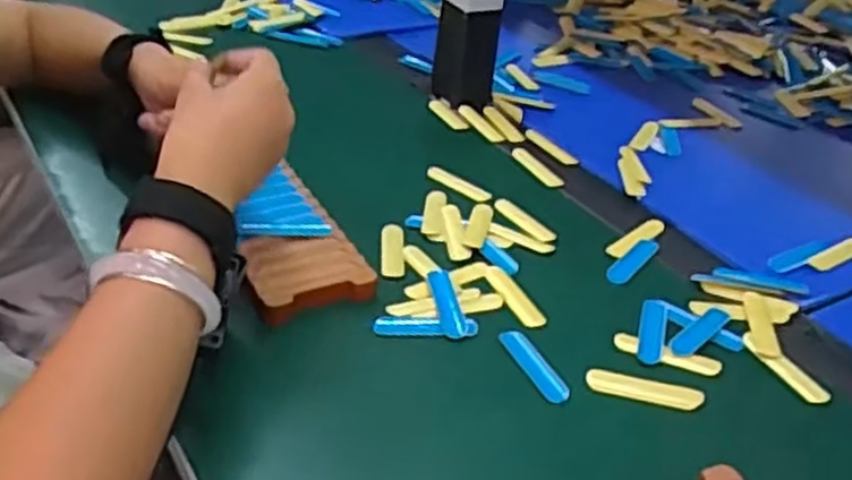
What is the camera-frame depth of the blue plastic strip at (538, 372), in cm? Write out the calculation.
Opposite edges: (506, 331), (564, 402)
Physical size parallel to the image plane: about 5.3 cm
Size in pixels = sqrt((564 - 506)^2 + (402 - 331)^2) = 92 px
Focal length: about 850 px
Depth = focal length * physical size / size in pixels = 850 * 5.3 / 92 = 49.0 cm
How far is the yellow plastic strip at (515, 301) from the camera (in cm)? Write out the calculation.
Opposite edges: (488, 266), (539, 327)
Physical size parallel to the image plane: about 5.1 cm
Size in pixels = sqrt((539 - 488)^2 + (327 - 266)^2) = 80 px
Depth = focal length * physical size / size in pixels = 850 * 5.1 / 80 = 54.2 cm
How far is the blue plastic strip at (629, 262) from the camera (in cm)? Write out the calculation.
Opposite edges: (610, 282), (653, 240)
Physical size parallel to the image plane: about 4.1 cm
Size in pixels = sqrt((653 - 610)^2 + (282 - 240)^2) = 60 px
Depth = focal length * physical size / size in pixels = 850 * 4.1 / 60 = 58.1 cm
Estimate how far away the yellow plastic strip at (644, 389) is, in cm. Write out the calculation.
Opposite edges: (584, 378), (703, 403)
Physical size parallel to the image plane: about 6.9 cm
Size in pixels = sqrt((703 - 584)^2 + (403 - 378)^2) = 122 px
Depth = focal length * physical size / size in pixels = 850 * 6.9 / 122 = 48.1 cm
